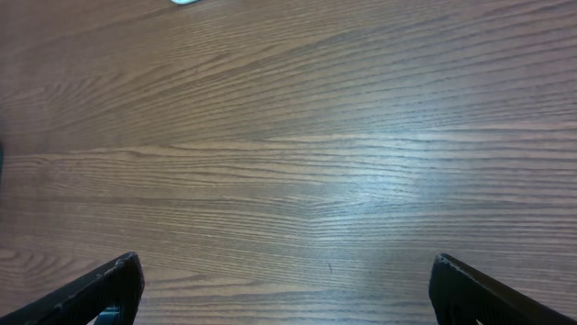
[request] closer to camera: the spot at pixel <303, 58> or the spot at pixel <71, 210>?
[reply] the spot at pixel <303, 58>
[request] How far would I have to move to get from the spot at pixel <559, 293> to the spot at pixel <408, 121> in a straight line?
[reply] 18.9 cm
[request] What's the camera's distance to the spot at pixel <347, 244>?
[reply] 30.9 cm
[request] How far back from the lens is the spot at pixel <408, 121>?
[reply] 30.6 cm
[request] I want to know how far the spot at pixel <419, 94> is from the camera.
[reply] 30.6 cm
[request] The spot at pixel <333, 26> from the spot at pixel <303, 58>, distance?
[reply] 5.1 cm
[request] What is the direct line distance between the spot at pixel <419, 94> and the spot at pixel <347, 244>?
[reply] 17.2 cm
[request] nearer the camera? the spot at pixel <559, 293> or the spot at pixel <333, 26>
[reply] the spot at pixel <559, 293>
